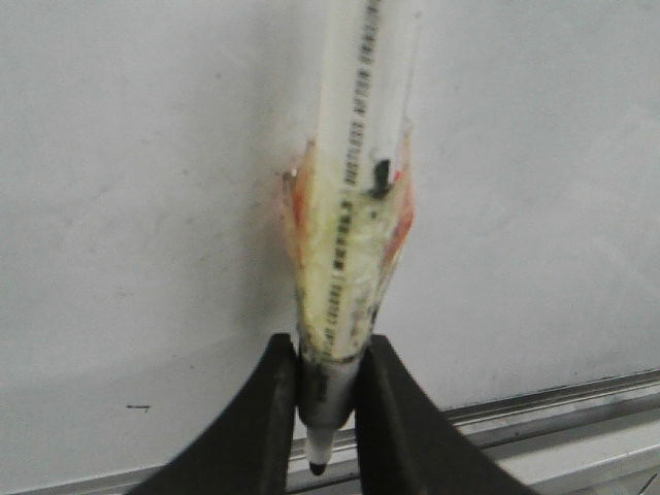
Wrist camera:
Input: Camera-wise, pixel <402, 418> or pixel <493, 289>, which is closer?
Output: pixel <402, 418>
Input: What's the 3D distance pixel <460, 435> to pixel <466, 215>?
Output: 2.6 in
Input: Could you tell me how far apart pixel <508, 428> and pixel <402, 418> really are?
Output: 5.3 in
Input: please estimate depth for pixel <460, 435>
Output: 3.0 in
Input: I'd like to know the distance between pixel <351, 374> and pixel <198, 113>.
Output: 2.4 in
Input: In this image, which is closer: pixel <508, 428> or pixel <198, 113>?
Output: pixel <198, 113>
